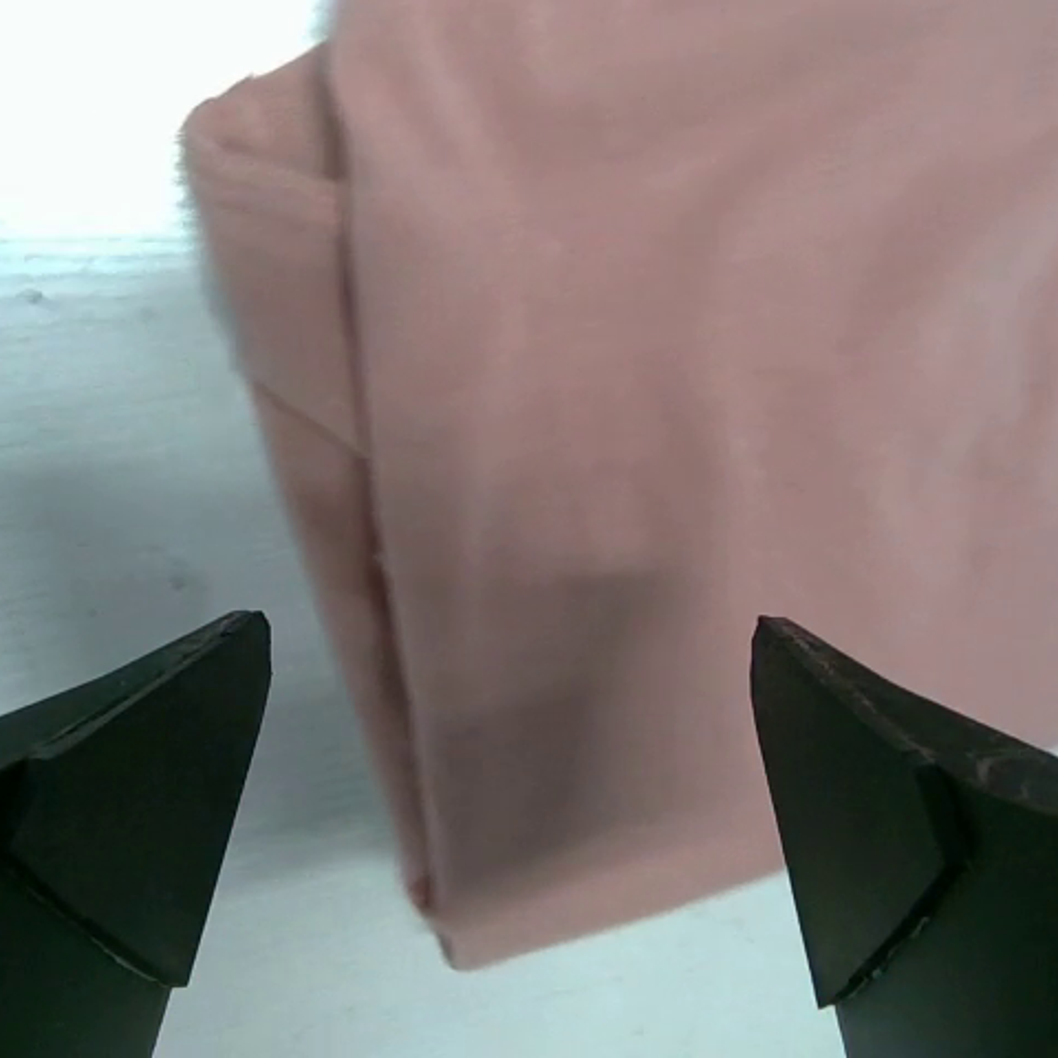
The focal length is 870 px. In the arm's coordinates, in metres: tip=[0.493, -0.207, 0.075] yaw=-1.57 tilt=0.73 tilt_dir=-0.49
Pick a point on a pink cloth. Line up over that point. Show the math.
Pink cloth: pixel (668, 320)
Where the gripper would land: (431, 563)
Gap right in the image ~ 0.061 m
Gap up in the image ~ 0.052 m
Image right, in the arm's axes = (cos(yaw), sin(yaw)) = (cos(-1.57), sin(-1.57)) = (0.001, -1.000)
Image up, in the arm's axes = (-sin(yaw), cos(yaw)) = (1.000, 0.001)
Move = gap right * image right + gap up * image up = 0.061 * (0.001, -1.000) + 0.052 * (1.000, 0.001) = (0.052, -0.061) m
Target = tip + move = (0.493, -0.207) + (0.052, -0.061) = (0.545, -0.268) m
Distance to move = sqrt(0.052**2 + (-0.061)**2) = 0.080 m
Lined up before the move (within 0.02 m)? 0.080 >= 0.02, so no
